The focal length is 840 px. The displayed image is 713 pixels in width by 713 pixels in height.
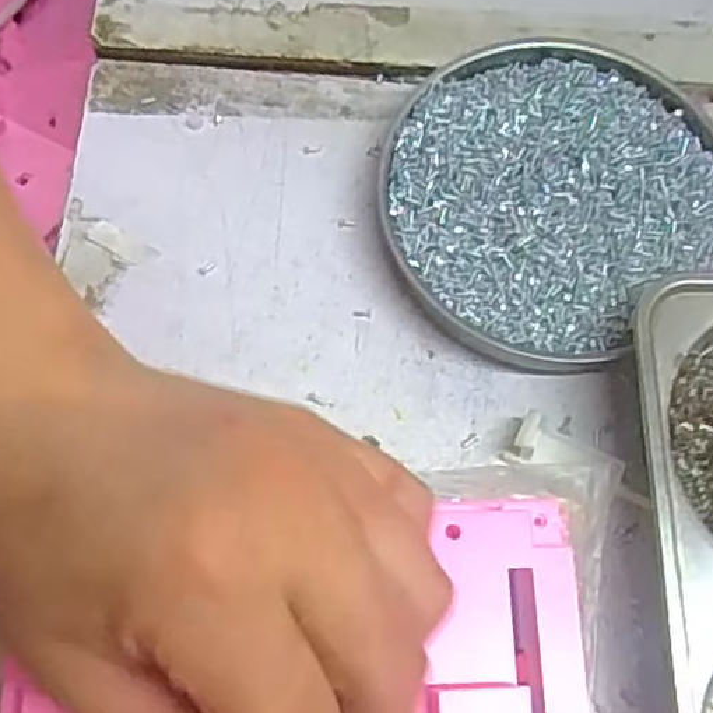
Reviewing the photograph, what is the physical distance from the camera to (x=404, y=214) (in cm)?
31.7

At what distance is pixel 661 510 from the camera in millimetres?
269

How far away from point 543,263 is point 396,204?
6.0 cm

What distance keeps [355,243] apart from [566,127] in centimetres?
9.5

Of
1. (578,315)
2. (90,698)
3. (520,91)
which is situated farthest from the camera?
(520,91)

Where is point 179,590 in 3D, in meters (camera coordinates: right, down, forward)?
(-0.031, 0.041, 0.149)

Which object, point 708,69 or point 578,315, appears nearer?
point 578,315

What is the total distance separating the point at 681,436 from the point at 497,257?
0.310ft

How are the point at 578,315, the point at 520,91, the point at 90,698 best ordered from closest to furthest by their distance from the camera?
the point at 90,698 < the point at 578,315 < the point at 520,91

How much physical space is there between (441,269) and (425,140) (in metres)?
0.051

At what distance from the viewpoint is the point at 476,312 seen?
0.308 metres

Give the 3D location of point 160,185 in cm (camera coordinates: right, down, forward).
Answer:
(-8.0, -7.0, 34.6)

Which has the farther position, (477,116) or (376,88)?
(376,88)

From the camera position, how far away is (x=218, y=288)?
1.088ft

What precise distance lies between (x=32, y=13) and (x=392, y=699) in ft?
3.363

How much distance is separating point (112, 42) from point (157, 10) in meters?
0.024

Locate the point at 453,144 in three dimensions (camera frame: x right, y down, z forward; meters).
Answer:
(0.038, -0.081, 0.322)

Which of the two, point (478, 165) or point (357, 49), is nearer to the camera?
point (478, 165)

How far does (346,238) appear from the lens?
0.336 metres

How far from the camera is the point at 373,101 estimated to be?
361mm

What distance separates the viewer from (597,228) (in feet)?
1.043

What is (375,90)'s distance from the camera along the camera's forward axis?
1.187ft

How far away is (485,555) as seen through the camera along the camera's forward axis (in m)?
0.237
